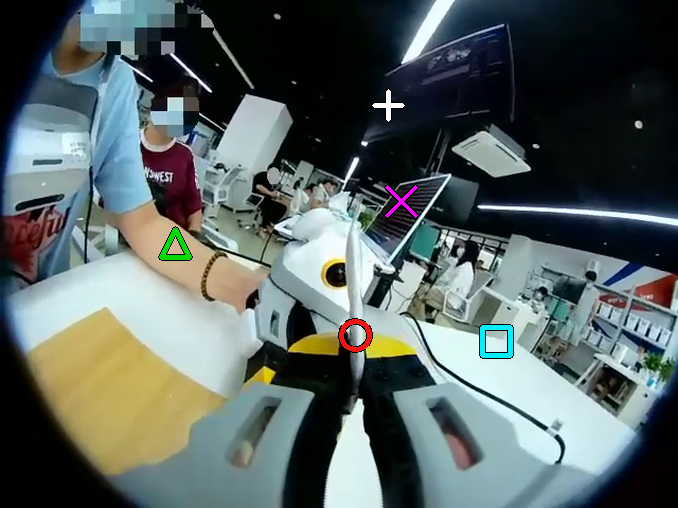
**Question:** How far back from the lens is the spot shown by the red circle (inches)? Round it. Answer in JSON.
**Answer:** {"answer_in": 3}

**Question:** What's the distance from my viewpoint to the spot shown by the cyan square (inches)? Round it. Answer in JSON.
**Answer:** {"answer_in": 25}

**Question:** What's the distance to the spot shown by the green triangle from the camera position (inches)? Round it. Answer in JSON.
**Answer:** {"answer_in": 10}

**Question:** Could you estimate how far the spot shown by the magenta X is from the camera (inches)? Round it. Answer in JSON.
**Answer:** {"answer_in": 26}

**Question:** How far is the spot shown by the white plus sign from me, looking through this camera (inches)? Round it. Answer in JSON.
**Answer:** {"answer_in": 29}

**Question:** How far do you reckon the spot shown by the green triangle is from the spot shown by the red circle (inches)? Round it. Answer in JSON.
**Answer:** {"answer_in": 12}

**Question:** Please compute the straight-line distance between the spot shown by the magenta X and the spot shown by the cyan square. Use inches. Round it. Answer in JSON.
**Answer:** {"answer_in": 25}

